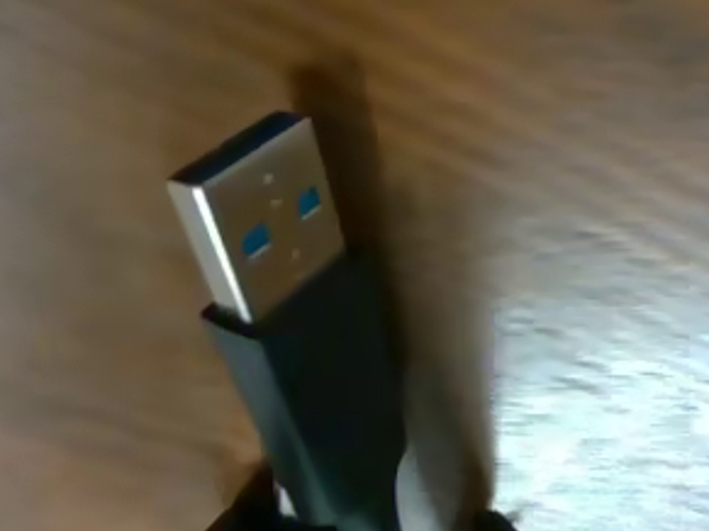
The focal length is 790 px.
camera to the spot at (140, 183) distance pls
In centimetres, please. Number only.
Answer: 7.1
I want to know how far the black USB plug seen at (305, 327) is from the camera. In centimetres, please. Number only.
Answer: 7.2
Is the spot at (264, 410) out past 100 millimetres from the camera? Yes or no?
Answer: No.
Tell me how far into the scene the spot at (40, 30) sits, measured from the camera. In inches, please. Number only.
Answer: 2.5
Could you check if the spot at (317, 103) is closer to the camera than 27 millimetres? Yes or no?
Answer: No.
